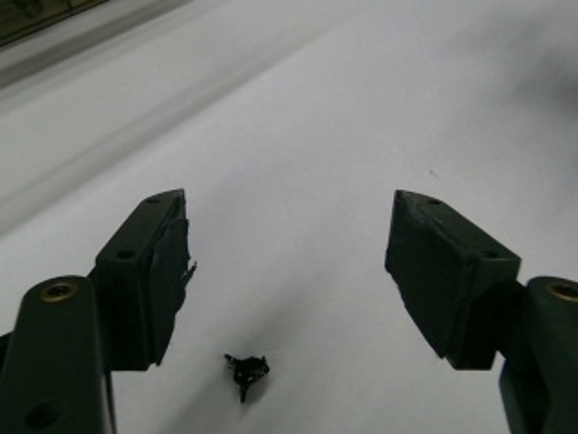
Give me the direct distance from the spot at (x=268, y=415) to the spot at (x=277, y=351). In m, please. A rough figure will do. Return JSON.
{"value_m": 0.02}
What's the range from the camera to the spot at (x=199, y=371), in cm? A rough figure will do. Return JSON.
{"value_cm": 13}
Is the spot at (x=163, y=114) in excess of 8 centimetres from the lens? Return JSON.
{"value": true}
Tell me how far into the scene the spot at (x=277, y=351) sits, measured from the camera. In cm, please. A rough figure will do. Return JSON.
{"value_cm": 14}
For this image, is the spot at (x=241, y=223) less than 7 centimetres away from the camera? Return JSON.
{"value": false}
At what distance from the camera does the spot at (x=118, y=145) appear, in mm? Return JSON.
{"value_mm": 171}
